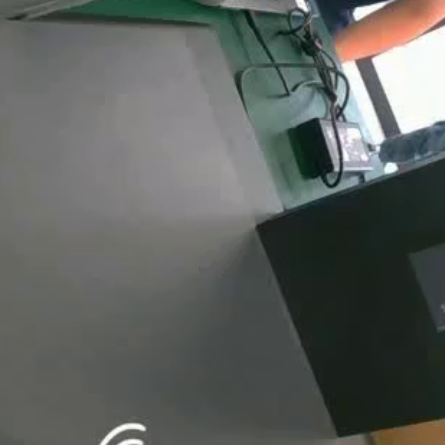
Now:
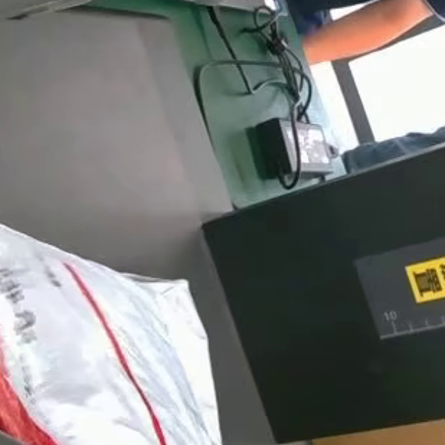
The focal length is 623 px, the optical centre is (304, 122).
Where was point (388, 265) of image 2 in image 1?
[442, 258]
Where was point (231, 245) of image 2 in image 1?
[285, 245]
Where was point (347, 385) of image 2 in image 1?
[406, 377]
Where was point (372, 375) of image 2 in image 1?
[430, 366]
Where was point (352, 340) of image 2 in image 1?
[409, 333]
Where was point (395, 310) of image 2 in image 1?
out of view
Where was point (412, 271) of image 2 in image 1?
out of view
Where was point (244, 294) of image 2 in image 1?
[300, 292]
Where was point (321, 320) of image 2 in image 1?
[378, 314]
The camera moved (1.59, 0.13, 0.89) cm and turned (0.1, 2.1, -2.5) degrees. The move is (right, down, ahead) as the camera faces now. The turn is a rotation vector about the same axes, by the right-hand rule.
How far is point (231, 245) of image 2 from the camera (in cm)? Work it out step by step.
Same point in image 1: (285, 245)
Lens distortion: small
Without the rotation = (285, 245) rotated by (-0.1, -2.1, 2.5) degrees = (257, 245)
Shift in x = 257 - 231 = 26 px
Pixels from centre = 257 - 304 = -47 px
Depth = (focal length × move right - pixels from centre × move ahead) / shift = (623 × 1.59 - (-47) × 0.89) / 26 = (990.57 - (-41.83)) / 26 = 1032.4 / 26 = 39.7 cm
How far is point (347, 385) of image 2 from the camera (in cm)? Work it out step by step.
Same point in image 1: (406, 377)
Lens distortion: small
Without the rotation = (406, 377) rotated by (-0.1, -2.1, 2.5) degrees = (372, 381)
Shift in x = 372 - 347 = 25 px
Pixels from centre = 372 - 304 = 68 px
Depth = (focal length × move right - pixels from centre × move ahead) / shift = (623 × 1.59 - 68 × 0.89) / 25 = (990.57 - 60.52) / 25 = 930.05 / 25 = 37.2 cm
